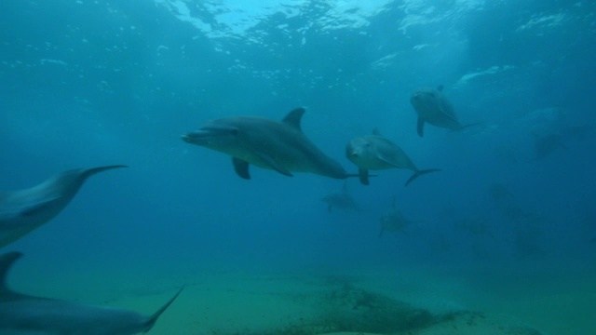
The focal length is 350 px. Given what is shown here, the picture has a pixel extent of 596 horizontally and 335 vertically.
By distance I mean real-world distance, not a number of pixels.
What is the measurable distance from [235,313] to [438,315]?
380cm

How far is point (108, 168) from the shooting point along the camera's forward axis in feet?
9.17

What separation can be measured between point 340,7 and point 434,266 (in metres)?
15.4

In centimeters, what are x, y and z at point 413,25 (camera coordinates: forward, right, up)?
(1952, 641, 792)

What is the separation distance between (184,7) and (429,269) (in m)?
19.0

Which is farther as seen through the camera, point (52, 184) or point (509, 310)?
point (509, 310)

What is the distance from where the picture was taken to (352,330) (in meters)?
5.48

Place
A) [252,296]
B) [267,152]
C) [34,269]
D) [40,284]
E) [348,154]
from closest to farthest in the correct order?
1. [267,152]
2. [348,154]
3. [252,296]
4. [40,284]
5. [34,269]

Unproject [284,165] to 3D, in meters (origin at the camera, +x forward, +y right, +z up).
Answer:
(4.21, -0.16, 0.03)

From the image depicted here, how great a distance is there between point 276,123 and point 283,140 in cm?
26

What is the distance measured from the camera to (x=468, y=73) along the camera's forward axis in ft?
82.7

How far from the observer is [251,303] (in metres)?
7.70

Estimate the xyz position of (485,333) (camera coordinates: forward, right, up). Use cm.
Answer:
(488, 261, -232)

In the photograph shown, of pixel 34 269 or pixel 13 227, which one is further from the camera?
pixel 34 269

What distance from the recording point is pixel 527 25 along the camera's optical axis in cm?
1997

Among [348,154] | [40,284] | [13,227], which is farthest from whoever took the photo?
[40,284]

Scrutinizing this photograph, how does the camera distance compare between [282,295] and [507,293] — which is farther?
[507,293]

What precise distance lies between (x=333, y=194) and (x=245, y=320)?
958cm

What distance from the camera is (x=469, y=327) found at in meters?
5.21

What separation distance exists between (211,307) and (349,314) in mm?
2954

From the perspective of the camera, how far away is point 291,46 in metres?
21.1

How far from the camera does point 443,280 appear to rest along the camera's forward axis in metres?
13.9

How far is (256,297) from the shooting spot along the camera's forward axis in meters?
8.49
